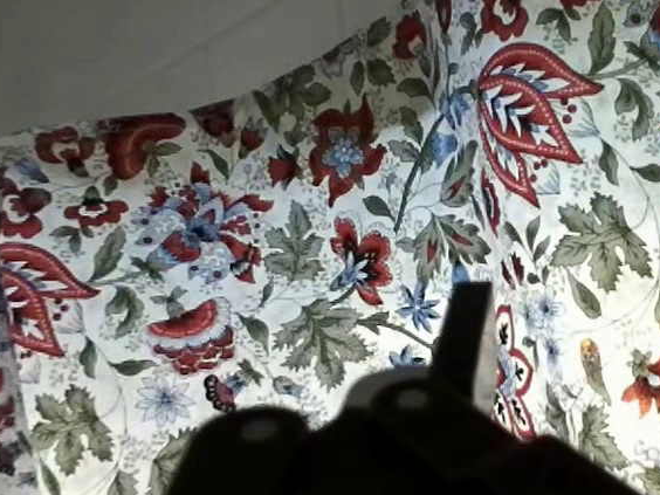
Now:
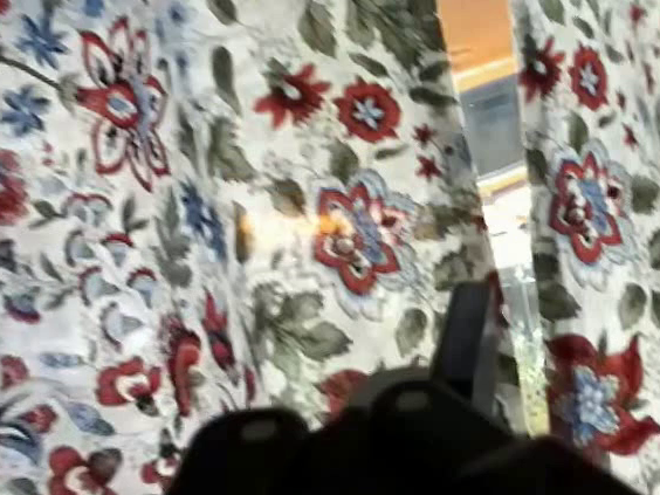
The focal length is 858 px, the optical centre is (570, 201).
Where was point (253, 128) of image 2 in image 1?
[620, 415]
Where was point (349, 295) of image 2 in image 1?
out of view
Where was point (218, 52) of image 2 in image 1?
[585, 343]
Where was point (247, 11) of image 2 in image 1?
[608, 303]
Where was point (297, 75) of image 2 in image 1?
[656, 361]
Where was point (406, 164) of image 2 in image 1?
out of view
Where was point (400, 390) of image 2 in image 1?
on the gripper
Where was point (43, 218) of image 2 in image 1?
hidden
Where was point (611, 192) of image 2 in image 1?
out of view
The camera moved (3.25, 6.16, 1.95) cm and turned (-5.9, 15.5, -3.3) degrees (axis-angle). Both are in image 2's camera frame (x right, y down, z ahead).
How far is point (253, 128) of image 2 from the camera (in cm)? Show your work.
Match in image 1: (620, 415)
Lens distortion: small
Corrected for the turn = (620, 415) rotated by (5.9, -15.5, 3.3) degrees = (376, 322)
Parallax in y = 322 − 128 = 194 px
Pixels from centre = 322 − 201 = 121 px
Depth = (focal length × move down − pixels from centre × move ahead) ÷ parallax = (858 × 6.16 − 121 × 1.95) ÷ 194 = (5285.28 − 235.95) ÷ 194 = 5049.33 ÷ 194 = 26.0 cm
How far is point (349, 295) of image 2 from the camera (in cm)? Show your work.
Match in image 1: out of view, so can't triangulate
Depth ≈ 26.3 cm
